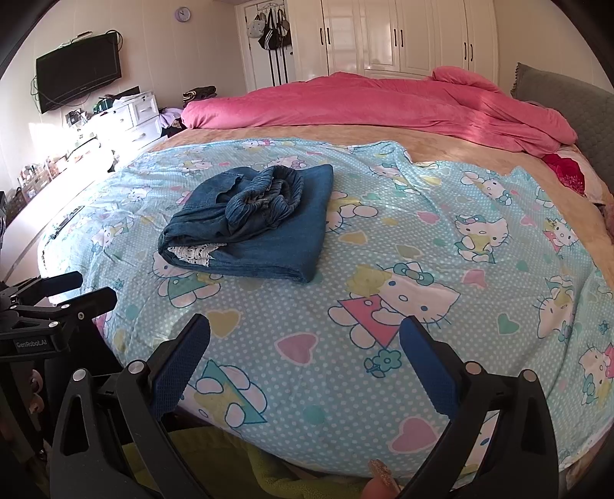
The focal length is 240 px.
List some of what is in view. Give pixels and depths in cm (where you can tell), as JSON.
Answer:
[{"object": "dark television", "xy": [78, 71]}, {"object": "duvet", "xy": [383, 103], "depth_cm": 64.9}]

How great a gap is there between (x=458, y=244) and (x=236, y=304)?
26.2 cm

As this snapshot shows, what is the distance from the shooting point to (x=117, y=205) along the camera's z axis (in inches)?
17.02

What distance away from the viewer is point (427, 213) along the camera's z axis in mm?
300

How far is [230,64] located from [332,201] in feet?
11.200

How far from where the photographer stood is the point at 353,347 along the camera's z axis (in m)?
0.167

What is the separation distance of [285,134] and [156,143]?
146.4 centimetres

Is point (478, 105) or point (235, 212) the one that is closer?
point (235, 212)

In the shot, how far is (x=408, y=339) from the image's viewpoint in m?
0.098

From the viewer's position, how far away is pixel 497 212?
10.54 inches

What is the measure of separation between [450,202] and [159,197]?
55.1cm

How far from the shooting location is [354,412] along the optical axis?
13.5 cm

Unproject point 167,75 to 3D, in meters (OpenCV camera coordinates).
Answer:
(-1.369, -1.762, 1.542)

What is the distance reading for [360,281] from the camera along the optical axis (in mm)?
215

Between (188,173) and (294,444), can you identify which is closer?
(294,444)

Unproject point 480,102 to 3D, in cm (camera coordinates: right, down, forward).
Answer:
(74.9, -64.1, 63.4)

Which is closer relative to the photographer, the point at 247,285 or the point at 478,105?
the point at 247,285

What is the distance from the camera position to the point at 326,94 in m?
0.700
